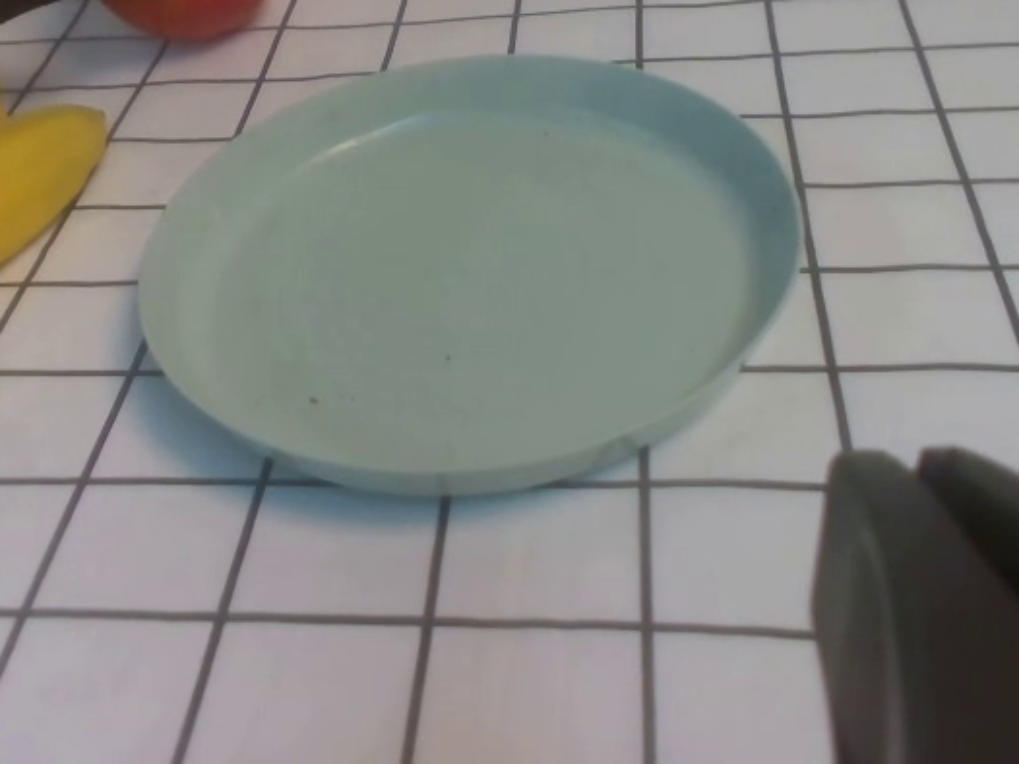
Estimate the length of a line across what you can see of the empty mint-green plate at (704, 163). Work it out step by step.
Actual size ~ 18.3 cm
Opposite edges: (142, 276), (793, 276)
Size in pixels = 793 - 142 = 651 px
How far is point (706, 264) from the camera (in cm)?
34.3
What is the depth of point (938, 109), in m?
0.399
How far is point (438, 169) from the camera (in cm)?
39.4
